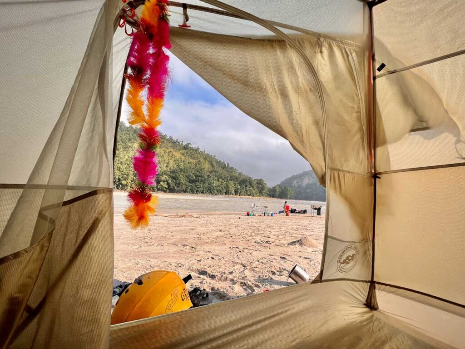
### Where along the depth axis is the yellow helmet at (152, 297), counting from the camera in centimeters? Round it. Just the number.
111

